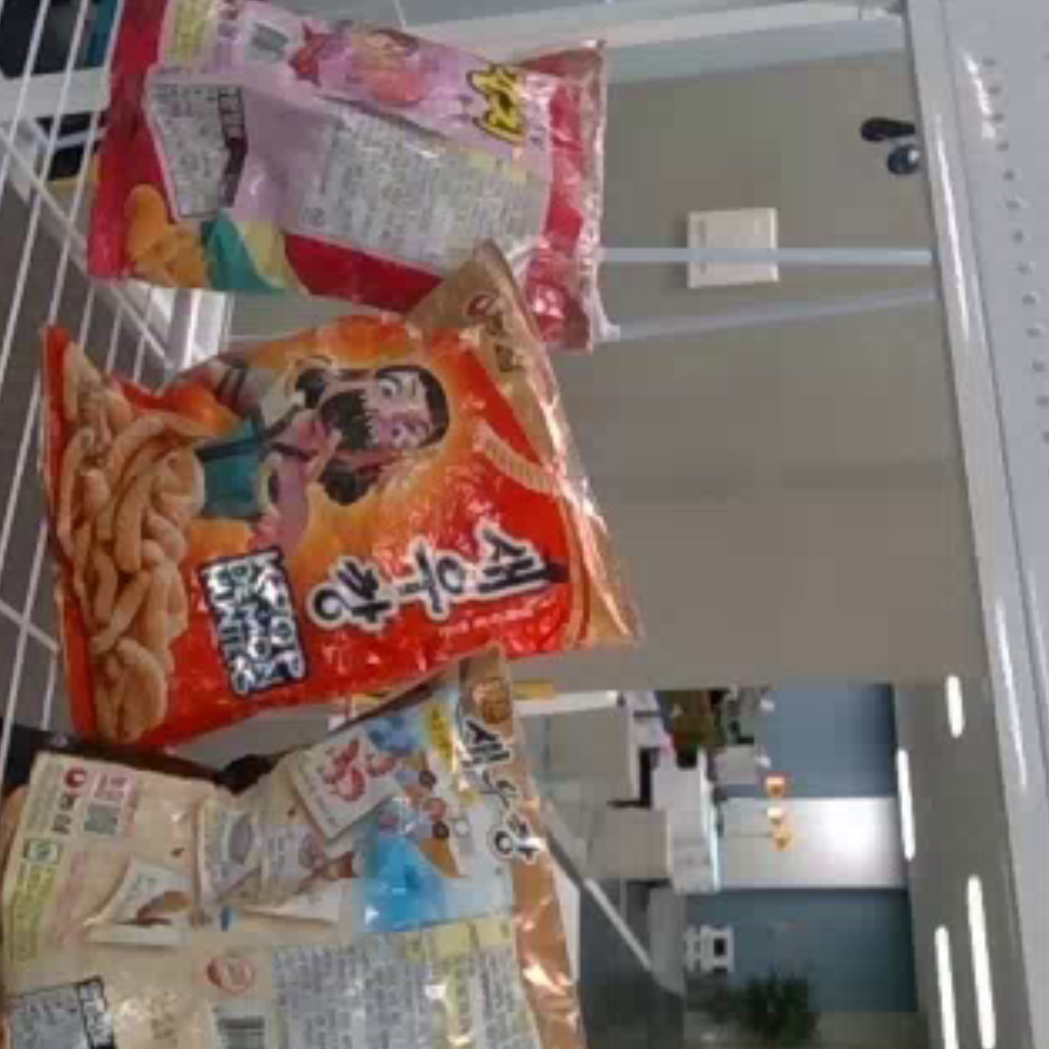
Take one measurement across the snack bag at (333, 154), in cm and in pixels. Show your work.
True size ≈ 21.1 cm
Edges: (109, 120), (599, 196)
Size in the image = √((599 − 109)² + (196 − 120)²) = 496 px
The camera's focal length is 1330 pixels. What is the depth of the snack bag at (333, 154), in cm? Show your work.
Distance from the camera = focal length × true size ÷ size in the image = 1330 × 21.1 ÷ 496 = 56.6 cm
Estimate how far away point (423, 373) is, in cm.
49.8
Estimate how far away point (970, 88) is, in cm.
58.1
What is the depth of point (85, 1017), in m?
0.418
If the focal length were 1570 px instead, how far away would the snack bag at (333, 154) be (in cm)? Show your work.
Distance from the camera = focal length × true size ÷ size in the image = 1570 × 21.1 ÷ 496 = 66.8 cm
